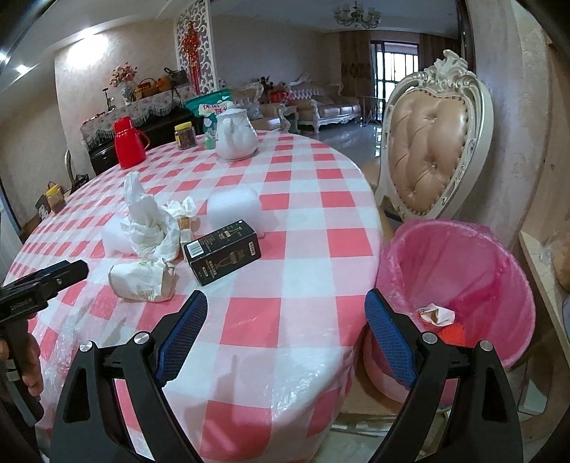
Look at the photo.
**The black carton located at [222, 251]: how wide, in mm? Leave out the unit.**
55

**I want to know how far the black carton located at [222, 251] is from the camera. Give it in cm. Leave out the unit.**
23.5

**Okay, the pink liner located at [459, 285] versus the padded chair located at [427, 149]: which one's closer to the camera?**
pink liner

